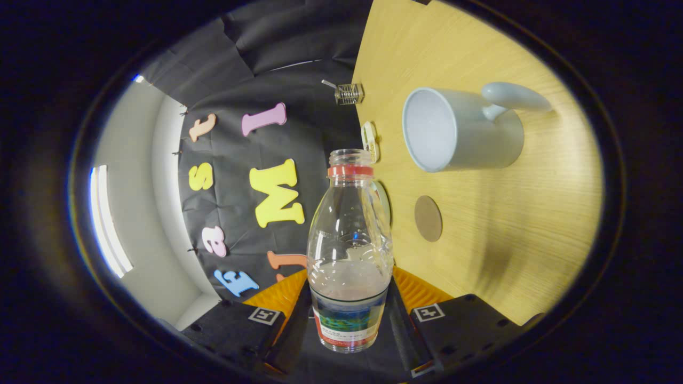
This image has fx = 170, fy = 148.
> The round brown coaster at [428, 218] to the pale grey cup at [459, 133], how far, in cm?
Looks like 26.4cm.
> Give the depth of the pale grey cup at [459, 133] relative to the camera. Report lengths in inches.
3.2in from the camera.
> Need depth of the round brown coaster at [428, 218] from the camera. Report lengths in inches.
Roughly 12.3in.
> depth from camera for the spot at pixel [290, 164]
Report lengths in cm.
I'd estimate 81.0cm.
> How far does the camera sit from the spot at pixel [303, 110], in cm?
Roughly 77.5cm from the viewpoint.
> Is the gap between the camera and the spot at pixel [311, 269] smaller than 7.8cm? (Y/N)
N
